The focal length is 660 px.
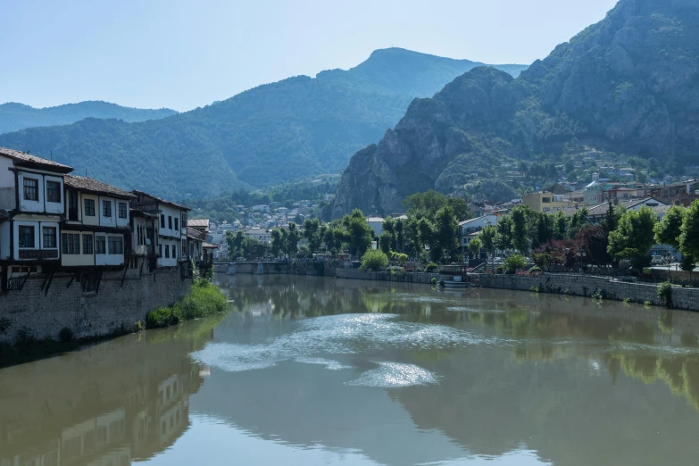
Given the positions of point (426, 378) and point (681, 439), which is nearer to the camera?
point (681, 439)

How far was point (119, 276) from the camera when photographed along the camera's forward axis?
42.5 metres

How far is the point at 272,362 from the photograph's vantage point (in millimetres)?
37312

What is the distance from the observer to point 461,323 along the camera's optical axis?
173 ft

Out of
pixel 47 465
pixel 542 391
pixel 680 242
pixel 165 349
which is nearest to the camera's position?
pixel 47 465

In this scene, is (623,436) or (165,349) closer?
(623,436)

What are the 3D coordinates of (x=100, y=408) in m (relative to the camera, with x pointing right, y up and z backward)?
(-10.69, -7.53, -28.12)

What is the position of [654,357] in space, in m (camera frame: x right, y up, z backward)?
(17.10, -6.97, -36.69)

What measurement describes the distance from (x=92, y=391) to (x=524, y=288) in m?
57.8

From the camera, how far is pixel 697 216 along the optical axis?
50.9 metres

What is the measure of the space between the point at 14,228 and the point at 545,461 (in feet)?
88.7

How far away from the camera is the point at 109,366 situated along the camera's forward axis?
35.2 meters

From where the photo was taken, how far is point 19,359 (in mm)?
33719

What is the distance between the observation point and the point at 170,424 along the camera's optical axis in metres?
26.4

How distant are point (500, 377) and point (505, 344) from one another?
9.54 metres

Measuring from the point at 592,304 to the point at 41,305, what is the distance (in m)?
46.5

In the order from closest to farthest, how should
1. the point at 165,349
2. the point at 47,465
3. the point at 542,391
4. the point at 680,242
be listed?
the point at 47,465 < the point at 542,391 < the point at 165,349 < the point at 680,242

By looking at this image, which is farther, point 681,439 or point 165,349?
point 165,349

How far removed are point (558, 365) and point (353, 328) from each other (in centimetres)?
1941

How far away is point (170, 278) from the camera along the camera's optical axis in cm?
5203

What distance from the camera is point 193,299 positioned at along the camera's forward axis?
55688 mm

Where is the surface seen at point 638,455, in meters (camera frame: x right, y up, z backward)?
(9.59, -7.38, -21.72)

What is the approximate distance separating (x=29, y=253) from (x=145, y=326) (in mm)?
14384
